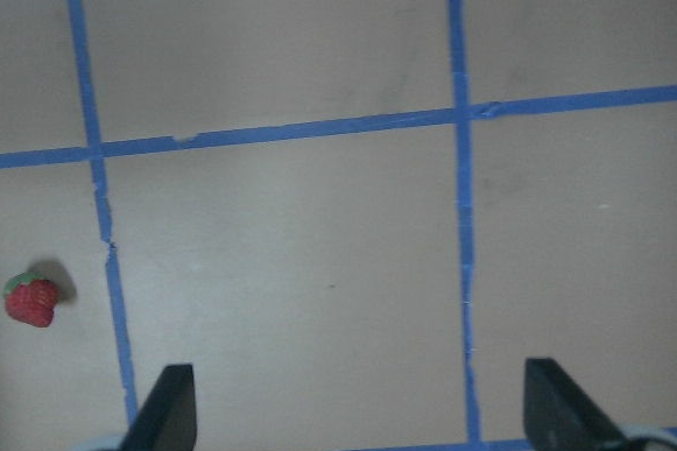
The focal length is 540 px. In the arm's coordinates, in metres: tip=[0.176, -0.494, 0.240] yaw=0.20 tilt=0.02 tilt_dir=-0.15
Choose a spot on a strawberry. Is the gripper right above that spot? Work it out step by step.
Strawberry: pixel (32, 296)
Spot straight below the gripper: (328, 227)
Offset right in the picture ≈ -0.202 m
Offset up in the picture ≈ -0.039 m
Picture right, in the arm's axes = (cos(yaw), sin(yaw)) = (cos(0.20), sin(0.20)) = (0.980, 0.199)
Picture up, in the arm's axes = (-sin(yaw), cos(yaw)) = (-0.199, 0.980)
Move = offset right · picture right + offset up · picture up = -0.202 · (0.980, 0.199) + (-0.039) · (-0.199, 0.980) = (-0.190, -0.078) m
New position = tip + move = (0.176, -0.494) + (-0.190, -0.078) = (-0.014, -0.572) m
Length of the move = √((-0.190)² + (-0.078)²) = 0.205 m
Lined up (within 0.02 m)? 0.205 ≥ 0.02, so no
